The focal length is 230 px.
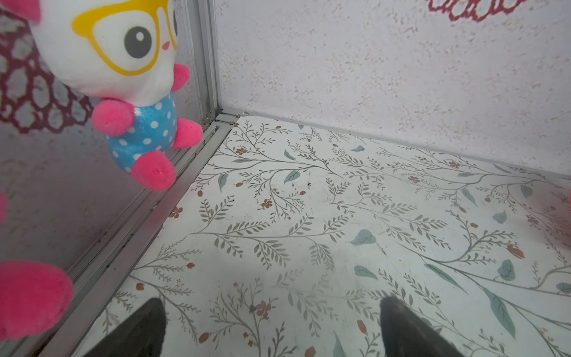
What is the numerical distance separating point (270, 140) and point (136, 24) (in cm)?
23.5

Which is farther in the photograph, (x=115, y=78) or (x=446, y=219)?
(x=446, y=219)

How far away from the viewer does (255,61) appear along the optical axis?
417 millimetres

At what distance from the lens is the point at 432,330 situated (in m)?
0.072

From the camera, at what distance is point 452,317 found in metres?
0.206

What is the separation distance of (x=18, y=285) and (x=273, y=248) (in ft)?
0.605

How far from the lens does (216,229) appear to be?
255mm

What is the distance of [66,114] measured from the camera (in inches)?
8.36

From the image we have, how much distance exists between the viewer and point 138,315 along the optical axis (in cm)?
7.8

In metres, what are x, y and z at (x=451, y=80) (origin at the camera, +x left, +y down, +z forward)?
(-0.263, -0.145, 0.369)

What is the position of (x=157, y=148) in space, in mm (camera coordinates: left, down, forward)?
(143, -31, 249)

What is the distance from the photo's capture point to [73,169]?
0.228 m

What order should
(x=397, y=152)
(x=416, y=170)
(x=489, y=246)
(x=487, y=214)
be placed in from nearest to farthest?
1. (x=489, y=246)
2. (x=487, y=214)
3. (x=416, y=170)
4. (x=397, y=152)

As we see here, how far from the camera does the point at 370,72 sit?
38.7 cm

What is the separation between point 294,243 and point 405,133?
0.318 meters

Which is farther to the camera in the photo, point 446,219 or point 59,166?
point 446,219

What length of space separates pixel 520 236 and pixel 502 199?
2.41 inches

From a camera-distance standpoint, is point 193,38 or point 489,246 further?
point 193,38

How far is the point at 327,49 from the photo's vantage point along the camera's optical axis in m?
0.380

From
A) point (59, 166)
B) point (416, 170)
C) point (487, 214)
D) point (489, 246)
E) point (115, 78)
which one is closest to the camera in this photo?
point (115, 78)

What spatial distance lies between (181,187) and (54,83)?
152 millimetres

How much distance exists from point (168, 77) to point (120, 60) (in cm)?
5.0

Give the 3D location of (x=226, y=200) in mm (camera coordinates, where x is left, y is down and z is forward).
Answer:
(75, 26, 286)
